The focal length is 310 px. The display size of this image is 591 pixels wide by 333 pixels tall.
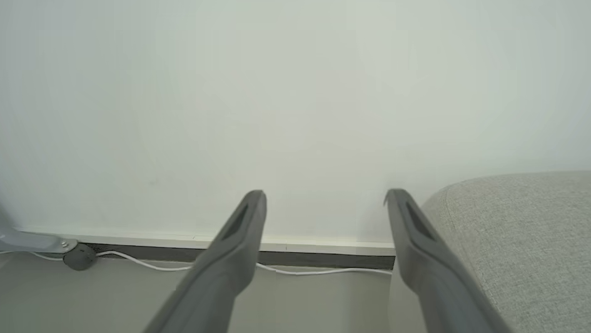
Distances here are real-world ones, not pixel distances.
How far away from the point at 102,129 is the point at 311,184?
0.35 meters

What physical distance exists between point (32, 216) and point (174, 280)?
0.33 metres

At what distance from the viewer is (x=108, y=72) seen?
47.1 centimetres

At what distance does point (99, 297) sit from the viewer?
57.7 cm

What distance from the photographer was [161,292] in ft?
1.89

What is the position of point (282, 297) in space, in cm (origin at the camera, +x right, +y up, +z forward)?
(-2.2, -23.3, 54.3)

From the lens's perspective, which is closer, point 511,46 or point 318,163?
point 511,46

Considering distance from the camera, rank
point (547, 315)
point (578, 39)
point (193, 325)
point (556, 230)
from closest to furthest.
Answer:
point (193, 325)
point (547, 315)
point (556, 230)
point (578, 39)

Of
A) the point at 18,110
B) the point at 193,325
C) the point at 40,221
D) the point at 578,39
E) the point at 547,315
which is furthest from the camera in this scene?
the point at 40,221

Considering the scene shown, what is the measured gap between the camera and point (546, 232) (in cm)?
21.3

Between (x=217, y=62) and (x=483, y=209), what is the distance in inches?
14.75

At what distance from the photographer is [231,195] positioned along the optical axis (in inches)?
21.72

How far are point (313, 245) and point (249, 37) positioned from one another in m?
0.37

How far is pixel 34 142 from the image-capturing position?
21.77 inches

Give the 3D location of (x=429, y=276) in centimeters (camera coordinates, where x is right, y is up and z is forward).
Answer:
(3.4, -2.8, 7.5)

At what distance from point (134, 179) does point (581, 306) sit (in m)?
0.61

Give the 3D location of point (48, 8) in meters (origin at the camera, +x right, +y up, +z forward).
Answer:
(-0.338, 0.217, 0.434)

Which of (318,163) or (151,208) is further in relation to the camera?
(151,208)

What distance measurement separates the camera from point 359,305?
1.681ft

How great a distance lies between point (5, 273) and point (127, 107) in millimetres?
485

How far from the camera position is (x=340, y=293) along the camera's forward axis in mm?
538

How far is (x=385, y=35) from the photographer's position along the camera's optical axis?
388 mm

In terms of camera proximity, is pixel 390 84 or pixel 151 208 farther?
pixel 151 208
